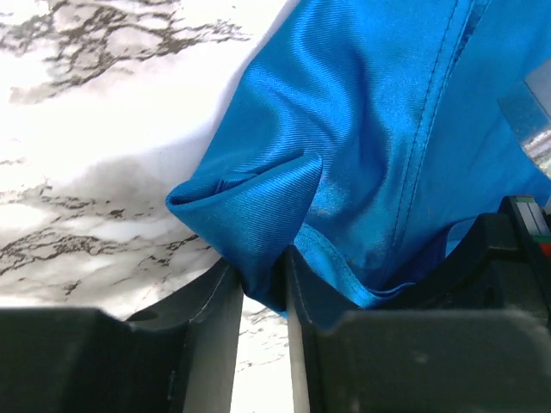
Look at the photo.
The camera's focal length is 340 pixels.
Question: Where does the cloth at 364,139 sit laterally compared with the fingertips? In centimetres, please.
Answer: 4.4 cm to the right

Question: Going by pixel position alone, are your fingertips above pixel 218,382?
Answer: yes

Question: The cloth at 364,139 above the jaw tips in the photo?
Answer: yes

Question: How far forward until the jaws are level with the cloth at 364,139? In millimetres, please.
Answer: 37 mm

